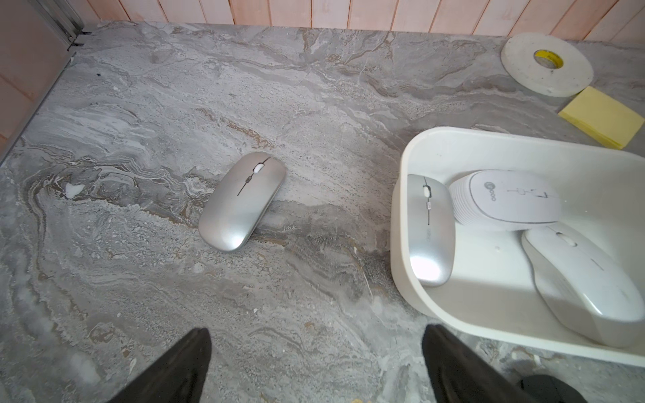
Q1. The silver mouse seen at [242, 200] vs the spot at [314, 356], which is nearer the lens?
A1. spot at [314, 356]

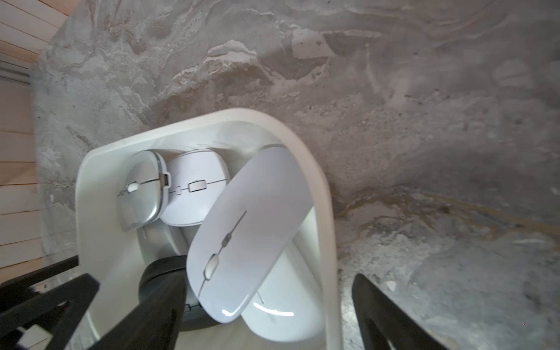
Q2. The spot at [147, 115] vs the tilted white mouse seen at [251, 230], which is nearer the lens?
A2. tilted white mouse seen at [251, 230]

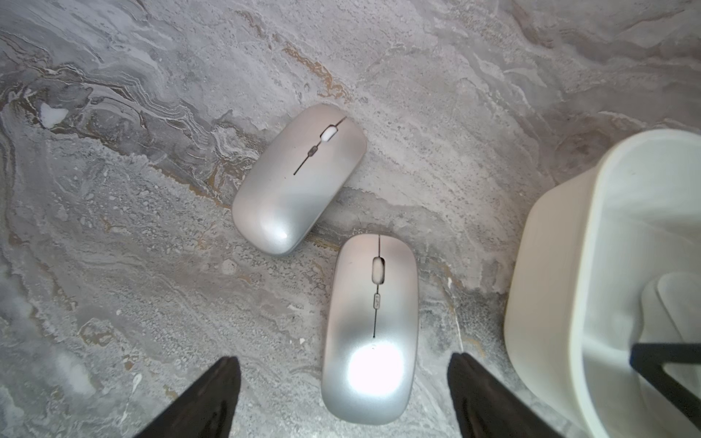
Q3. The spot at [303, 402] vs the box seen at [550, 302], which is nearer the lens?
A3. box seen at [550, 302]

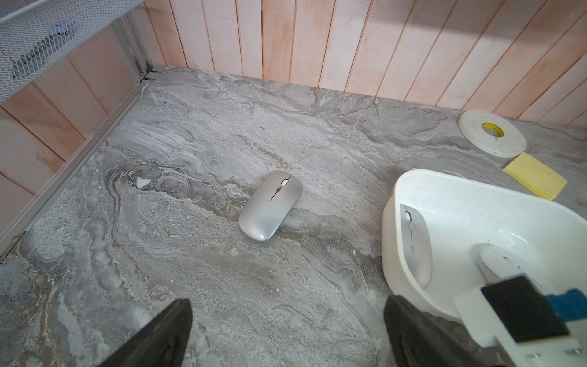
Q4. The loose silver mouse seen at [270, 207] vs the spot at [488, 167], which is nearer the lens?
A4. loose silver mouse seen at [270, 207]

